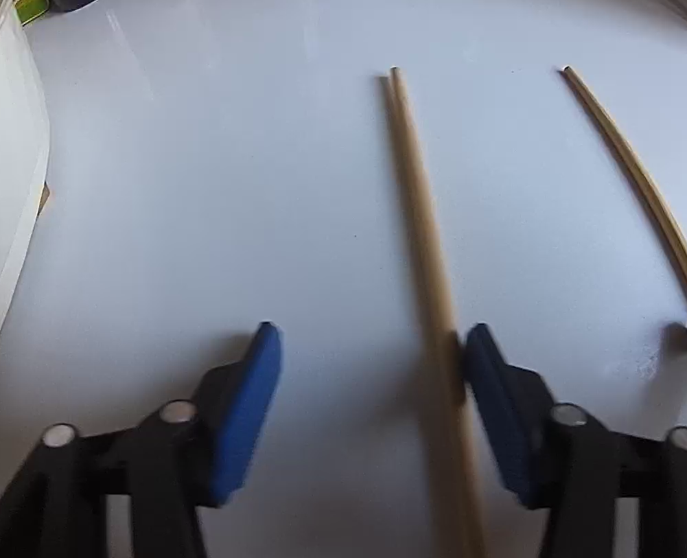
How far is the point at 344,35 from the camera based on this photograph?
189mm

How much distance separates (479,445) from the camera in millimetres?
115

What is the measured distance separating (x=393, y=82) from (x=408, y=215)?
0.215 ft

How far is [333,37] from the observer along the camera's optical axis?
18.8 cm

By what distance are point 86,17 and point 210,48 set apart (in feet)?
0.478

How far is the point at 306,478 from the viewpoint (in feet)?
0.376

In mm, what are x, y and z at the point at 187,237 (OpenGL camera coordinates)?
(-58, 14, -147)

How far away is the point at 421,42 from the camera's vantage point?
18.4cm

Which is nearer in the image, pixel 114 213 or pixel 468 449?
pixel 468 449

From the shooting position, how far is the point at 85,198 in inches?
6.20

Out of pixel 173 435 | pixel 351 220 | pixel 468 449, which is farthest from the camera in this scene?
pixel 351 220

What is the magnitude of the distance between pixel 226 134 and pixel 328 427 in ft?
0.403

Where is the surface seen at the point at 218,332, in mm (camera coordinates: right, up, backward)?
(-41, -18, -133)

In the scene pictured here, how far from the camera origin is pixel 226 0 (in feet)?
0.695

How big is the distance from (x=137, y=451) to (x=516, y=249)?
0.424 ft

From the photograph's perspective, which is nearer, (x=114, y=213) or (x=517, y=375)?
(x=517, y=375)

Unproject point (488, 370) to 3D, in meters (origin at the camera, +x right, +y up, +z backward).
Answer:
(0.034, -0.022, -0.095)

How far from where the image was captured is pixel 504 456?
3.15 inches

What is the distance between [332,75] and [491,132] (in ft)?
0.251

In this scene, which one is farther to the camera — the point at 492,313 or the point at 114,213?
the point at 114,213

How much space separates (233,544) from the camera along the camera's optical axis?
0.350 feet

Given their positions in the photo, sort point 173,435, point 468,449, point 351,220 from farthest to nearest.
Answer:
point 351,220 → point 468,449 → point 173,435
